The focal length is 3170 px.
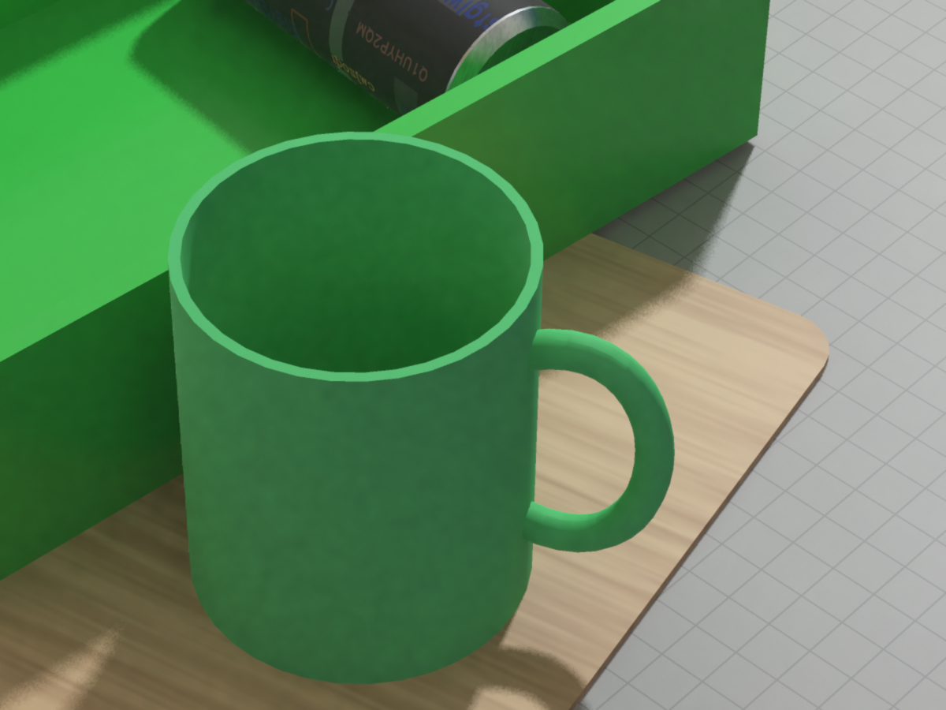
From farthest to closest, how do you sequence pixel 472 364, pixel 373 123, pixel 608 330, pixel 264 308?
1. pixel 373 123
2. pixel 608 330
3. pixel 264 308
4. pixel 472 364

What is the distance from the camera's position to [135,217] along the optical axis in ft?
3.091

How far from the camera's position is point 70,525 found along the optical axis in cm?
84.8

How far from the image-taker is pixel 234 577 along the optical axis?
0.806 m

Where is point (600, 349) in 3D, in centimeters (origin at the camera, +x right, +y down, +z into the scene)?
(3.1, -0.1, 77.1)

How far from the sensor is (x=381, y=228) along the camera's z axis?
2.708 ft

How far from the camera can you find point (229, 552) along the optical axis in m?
0.800

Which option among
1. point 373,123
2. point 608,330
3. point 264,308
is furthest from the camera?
point 373,123

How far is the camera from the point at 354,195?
818 mm

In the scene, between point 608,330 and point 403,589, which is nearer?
point 403,589

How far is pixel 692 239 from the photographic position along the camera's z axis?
0.946m

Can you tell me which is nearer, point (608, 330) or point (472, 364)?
point (472, 364)

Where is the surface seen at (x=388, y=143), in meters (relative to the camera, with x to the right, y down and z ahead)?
(-0.022, -0.054, 0.805)

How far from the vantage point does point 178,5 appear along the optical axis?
3.337ft

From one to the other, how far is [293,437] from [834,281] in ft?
0.771

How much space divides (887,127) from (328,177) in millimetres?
241

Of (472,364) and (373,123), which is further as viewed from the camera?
(373,123)

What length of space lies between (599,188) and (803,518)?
0.129 meters

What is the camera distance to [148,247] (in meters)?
0.932

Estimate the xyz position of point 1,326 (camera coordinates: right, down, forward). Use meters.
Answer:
(-0.135, -0.008, 0.907)

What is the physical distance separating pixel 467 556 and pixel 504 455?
1.18 inches

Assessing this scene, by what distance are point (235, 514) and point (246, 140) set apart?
0.686ft
